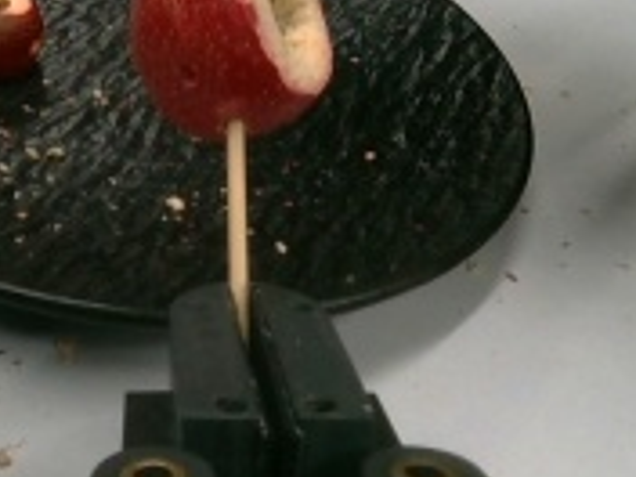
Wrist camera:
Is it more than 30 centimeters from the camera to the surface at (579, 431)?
No.
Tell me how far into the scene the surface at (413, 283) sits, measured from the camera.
17.1 centimeters.
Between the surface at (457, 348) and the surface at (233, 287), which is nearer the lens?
The surface at (233, 287).
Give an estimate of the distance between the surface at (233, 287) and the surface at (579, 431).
10.5 centimeters.
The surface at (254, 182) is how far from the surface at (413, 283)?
5.3 centimeters.
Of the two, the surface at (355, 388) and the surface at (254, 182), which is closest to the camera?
The surface at (355, 388).
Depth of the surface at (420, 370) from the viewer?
18.3 centimeters.
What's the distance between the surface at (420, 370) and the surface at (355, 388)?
10.3 centimeters.
